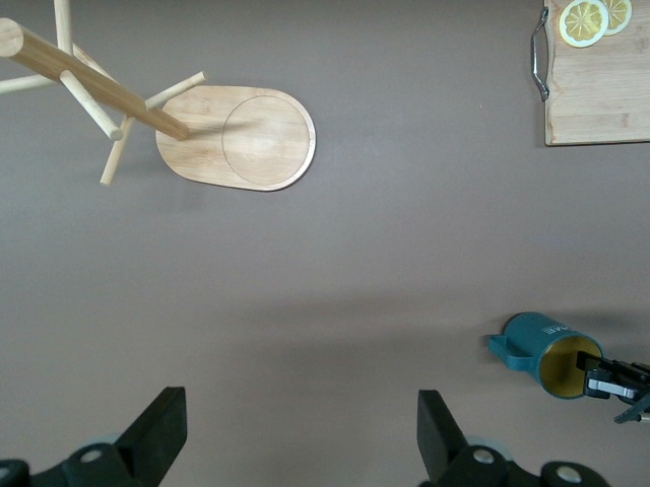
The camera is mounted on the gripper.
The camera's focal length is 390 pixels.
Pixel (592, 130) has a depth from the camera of 0.51 m.
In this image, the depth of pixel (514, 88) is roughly 0.53 m.
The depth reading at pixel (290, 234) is 0.55 m.
